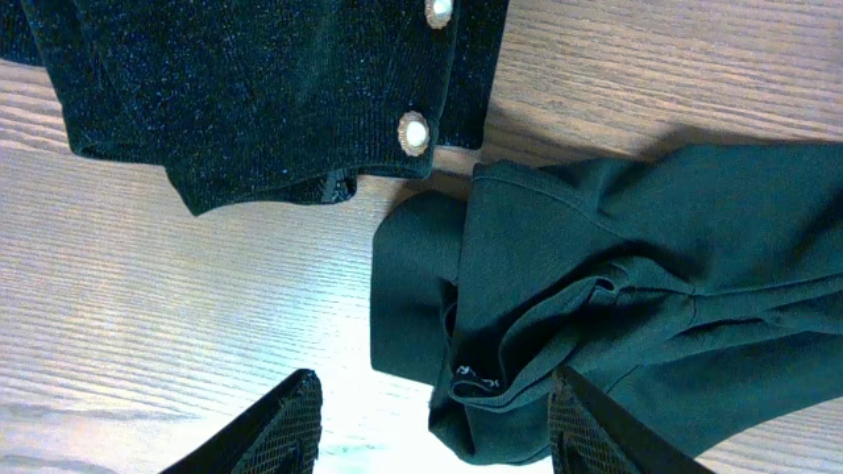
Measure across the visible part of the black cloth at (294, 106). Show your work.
Real size ≈ 25.5 cm
Edges: (63, 106), (486, 106)
Size in pixels = 486 - 63 = 423 px
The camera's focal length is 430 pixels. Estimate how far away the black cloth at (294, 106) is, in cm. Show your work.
Depth = focal length · real size / size in pixels = 430 · 25.5 / 423 = 25.9 cm
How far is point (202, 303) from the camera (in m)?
0.309
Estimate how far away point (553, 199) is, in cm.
24.4
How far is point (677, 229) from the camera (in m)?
0.274
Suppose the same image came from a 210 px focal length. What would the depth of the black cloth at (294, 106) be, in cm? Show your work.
Depth = focal length · real size / size in pixels = 210 · 25.5 / 423 = 12.7 cm
